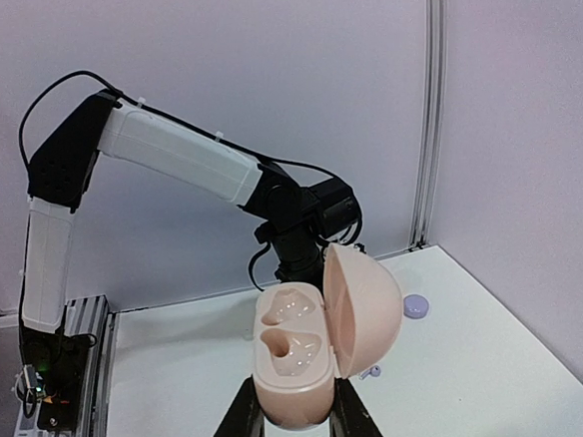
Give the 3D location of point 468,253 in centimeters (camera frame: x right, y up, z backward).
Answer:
(36.5, -7.3, -63.6)

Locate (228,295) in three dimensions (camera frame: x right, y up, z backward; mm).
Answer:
(-121, -147, -632)

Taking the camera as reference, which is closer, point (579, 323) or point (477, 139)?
point (579, 323)

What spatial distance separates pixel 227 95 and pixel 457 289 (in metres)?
0.554

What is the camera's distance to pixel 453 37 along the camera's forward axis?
1.758 ft

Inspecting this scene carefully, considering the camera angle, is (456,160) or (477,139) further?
(456,160)

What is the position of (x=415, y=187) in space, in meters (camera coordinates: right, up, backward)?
(0.280, 0.071, -0.733)

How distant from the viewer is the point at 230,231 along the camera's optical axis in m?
0.650

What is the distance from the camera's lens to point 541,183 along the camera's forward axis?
43.2 centimetres

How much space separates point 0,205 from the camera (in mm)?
483

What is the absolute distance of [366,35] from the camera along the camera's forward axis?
0.547 metres

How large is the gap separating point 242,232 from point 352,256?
575 millimetres

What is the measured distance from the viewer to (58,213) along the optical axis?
31.2 centimetres

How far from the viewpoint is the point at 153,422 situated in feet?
1.278

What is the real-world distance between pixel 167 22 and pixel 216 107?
0.166 m

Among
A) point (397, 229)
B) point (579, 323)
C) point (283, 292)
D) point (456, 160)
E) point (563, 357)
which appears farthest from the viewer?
point (397, 229)

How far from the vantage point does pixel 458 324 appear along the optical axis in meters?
0.521

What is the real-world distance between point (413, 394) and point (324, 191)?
31.2cm

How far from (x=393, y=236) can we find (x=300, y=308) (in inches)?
28.70

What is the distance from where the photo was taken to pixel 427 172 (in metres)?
0.701

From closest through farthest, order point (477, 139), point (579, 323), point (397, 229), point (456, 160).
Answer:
point (579, 323) → point (477, 139) → point (456, 160) → point (397, 229)

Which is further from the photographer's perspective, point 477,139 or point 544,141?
point 477,139

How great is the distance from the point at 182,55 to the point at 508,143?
555 millimetres
